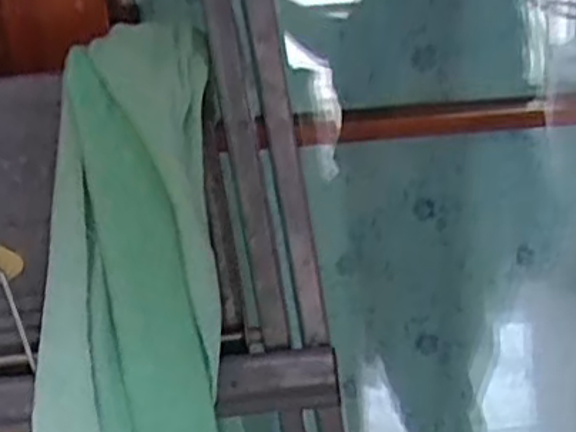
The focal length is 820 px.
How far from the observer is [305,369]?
514mm

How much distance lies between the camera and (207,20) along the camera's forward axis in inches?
18.98

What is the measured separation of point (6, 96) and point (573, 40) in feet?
7.45

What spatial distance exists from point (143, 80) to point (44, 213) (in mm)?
114

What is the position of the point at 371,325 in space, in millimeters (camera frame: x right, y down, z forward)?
(91, 119, 880)

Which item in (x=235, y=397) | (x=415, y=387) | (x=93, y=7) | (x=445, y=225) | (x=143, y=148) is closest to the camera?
(x=143, y=148)

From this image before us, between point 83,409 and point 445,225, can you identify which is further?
point 445,225

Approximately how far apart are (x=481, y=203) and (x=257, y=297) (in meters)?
0.34

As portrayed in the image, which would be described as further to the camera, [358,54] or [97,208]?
[358,54]

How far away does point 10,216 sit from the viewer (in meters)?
0.53

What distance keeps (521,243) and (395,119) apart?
0.25 m

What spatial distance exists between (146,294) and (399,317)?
0.43m

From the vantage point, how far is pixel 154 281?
484 millimetres

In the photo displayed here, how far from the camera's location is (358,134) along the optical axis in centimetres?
66.7

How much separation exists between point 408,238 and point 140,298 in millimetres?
401

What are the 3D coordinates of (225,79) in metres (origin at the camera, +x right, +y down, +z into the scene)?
(-0.036, -0.080, 0.487)

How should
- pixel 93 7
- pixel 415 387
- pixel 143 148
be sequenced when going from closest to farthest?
pixel 143 148
pixel 93 7
pixel 415 387

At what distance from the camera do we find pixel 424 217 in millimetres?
808

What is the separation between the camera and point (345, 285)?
2.871ft

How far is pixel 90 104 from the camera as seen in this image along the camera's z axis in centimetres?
47.6

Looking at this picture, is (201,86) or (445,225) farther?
(445,225)

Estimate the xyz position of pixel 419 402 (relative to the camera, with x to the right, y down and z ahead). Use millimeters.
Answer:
(148, 210, 903)

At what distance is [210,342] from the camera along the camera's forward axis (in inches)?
19.83
